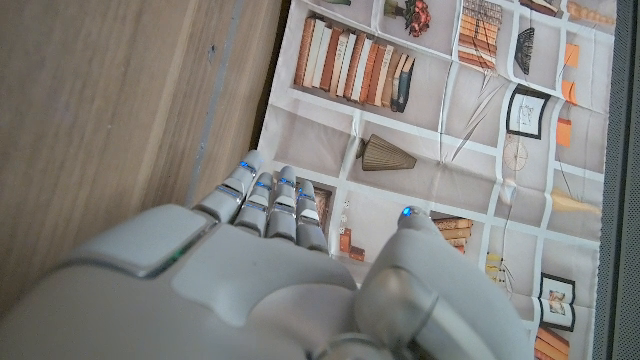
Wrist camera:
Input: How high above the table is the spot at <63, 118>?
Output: ~0.0 cm
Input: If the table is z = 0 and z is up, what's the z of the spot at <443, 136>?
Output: ~40.9 cm
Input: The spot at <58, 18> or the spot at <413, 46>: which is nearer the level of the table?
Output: the spot at <58, 18>
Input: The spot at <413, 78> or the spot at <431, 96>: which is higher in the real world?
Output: the spot at <431, 96>
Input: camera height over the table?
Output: ~10.0 cm
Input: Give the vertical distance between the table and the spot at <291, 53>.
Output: ~4.0 cm
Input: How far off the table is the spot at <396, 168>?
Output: ~31.6 cm
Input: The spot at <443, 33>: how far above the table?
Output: ~36.4 cm
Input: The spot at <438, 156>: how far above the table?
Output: ~40.3 cm
